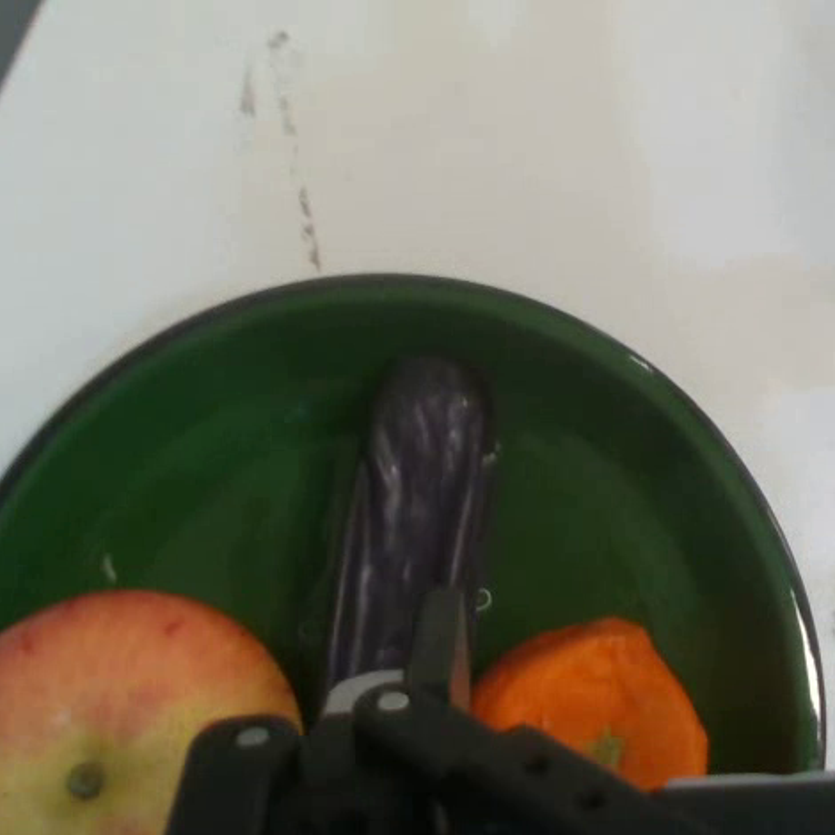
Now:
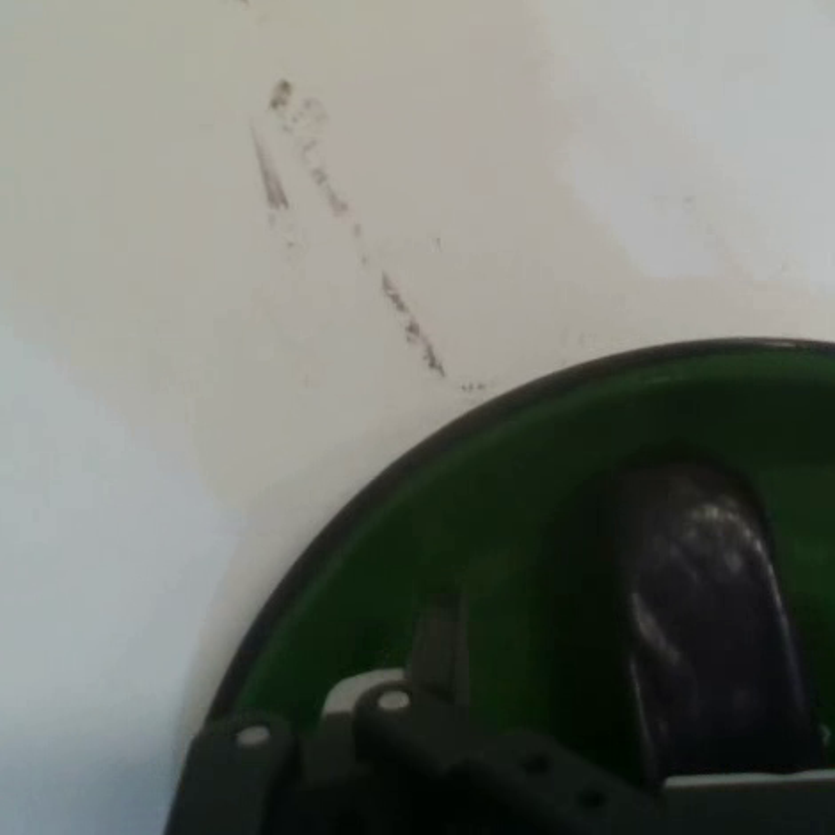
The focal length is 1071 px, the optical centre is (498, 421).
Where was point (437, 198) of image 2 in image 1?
[362, 149]
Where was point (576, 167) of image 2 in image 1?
[468, 164]
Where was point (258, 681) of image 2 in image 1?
[94, 408]
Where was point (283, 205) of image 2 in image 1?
[250, 113]
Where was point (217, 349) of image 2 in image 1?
[161, 194]
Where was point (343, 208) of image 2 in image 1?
[291, 131]
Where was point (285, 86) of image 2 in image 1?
[283, 35]
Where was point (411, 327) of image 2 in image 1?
[308, 229]
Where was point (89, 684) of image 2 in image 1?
out of view
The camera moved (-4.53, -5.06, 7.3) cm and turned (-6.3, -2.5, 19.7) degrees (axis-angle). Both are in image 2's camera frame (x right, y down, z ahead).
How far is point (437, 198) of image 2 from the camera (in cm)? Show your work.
Same point in image 1: (362, 149)
Lens distortion: small
Without the rotation = (362, 149) rotated by (6.3, 2.5, -19.7) degrees = (299, 80)
Shift in x = 299 - 437 = -138 px
Pixels from centre = 299 - 498 = -199 px
Depth = (focal length · move right - pixels from centre · move ahead) / shift = (1071 · (-4.53) - (-199) · 7.3) / (-138) = (-4851.63 - (-1452.7)) / (-138) = -3398.93 / (-138) = 24.6 cm
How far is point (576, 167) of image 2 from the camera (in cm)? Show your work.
Same point in image 1: (468, 164)
Lens distortion: small
Without the rotation = (468, 164) rotated by (6.3, 2.5, -19.7) degrees = (406, 57)
Shift in x = 406 - 576 = -170 px
Pixels from centre = 406 - 498 = -92 px
Depth = (focal length · move right - pixels from centre · move ahead) / shift = (1071 · (-4.53) - (-92) · 7.3) / (-170) = (-4851.63 - (-671.6)) / (-170) = -4180.03 / (-170) = 24.6 cm
